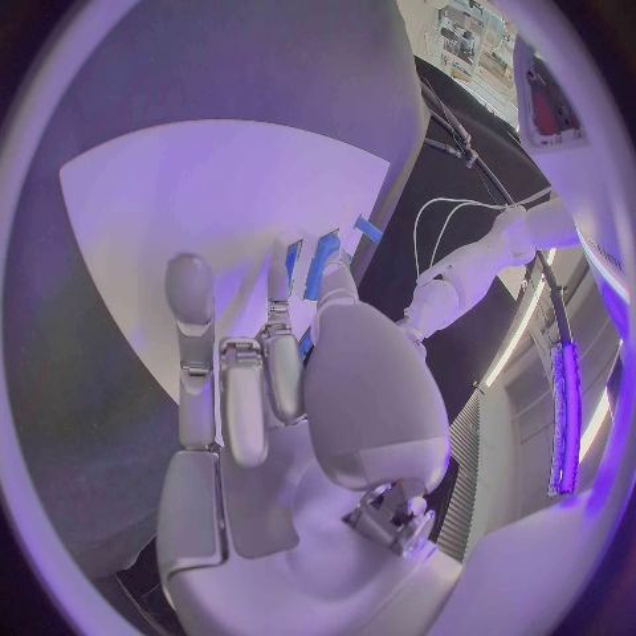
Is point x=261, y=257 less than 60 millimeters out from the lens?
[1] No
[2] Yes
[1]
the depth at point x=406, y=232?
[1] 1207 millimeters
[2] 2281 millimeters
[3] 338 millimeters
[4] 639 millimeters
[4]
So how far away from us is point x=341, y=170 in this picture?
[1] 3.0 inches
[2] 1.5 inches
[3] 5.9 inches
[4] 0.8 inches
[3]
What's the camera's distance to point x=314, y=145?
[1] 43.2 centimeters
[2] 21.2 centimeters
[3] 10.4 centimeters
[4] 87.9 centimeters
[3]
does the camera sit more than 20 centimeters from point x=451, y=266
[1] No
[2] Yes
[2]
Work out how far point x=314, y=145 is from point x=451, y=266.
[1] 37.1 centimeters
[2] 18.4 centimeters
[1]
